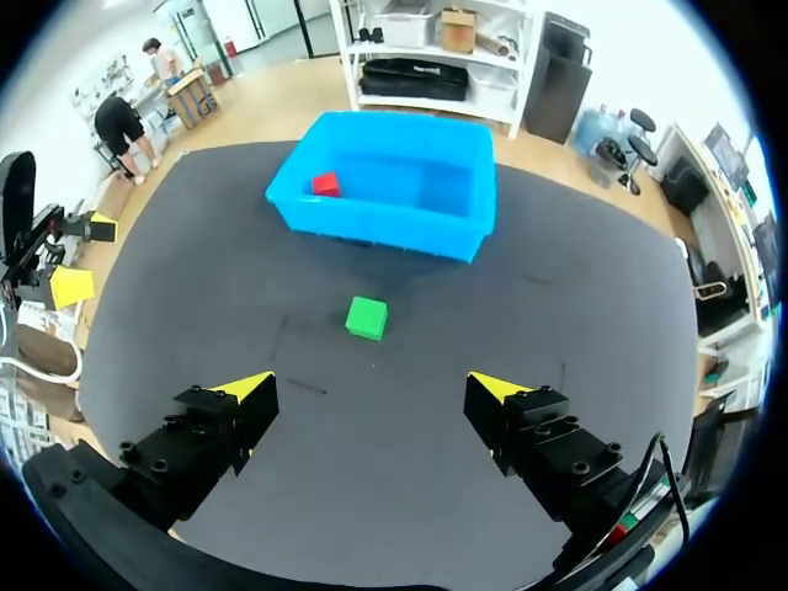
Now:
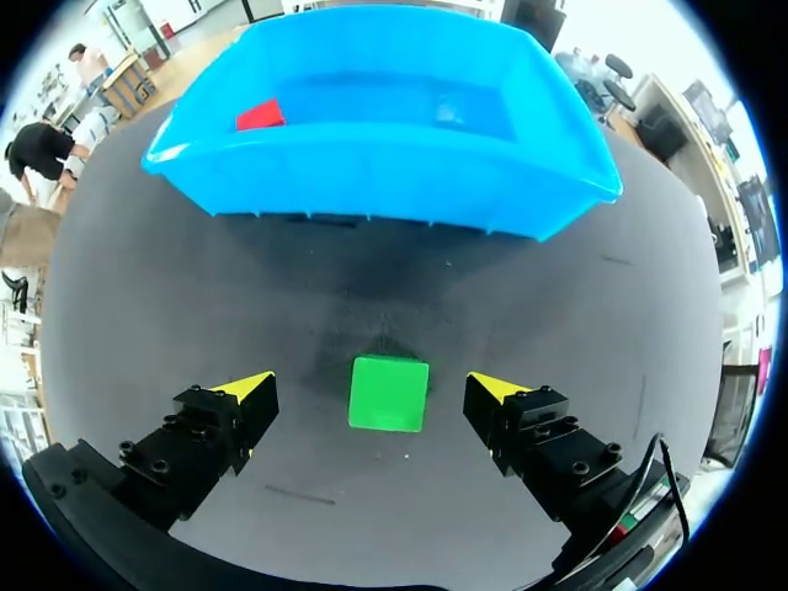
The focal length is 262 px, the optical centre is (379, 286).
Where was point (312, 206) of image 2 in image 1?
[348, 235]
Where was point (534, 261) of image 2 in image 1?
[464, 274]
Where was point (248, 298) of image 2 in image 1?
[309, 274]
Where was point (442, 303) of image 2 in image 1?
[405, 288]
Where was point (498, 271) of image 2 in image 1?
[439, 277]
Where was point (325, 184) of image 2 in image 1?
[356, 224]
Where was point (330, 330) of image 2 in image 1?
[348, 294]
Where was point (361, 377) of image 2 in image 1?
[356, 305]
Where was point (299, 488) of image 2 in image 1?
[309, 379]
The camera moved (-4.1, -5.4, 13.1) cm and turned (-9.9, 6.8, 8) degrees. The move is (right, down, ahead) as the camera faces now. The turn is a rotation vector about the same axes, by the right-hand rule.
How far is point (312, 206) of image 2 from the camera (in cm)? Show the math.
In image 1: (348, 235)
Lens distortion: small
Without the rotation = (348, 235) rotated by (9.9, -6.8, -8) degrees = (303, 192)
Parallax in y = 192 - 206 = -14 px
Pixels from centre = 192 - 286 = -94 px
Depth = (focal length × move down - pixels from centre × move ahead) / parallax = (262 × (-5.4) - (-94) × 13.1) / (-14) = (-1414.8 - (-1231.4)) / (-14) = -183.4 / (-14) = 13.1 cm
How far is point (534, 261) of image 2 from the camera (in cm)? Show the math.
In image 1: (464, 274)
Lens distortion: too large to triangulate
Estimated depth ≈ 13.6 cm
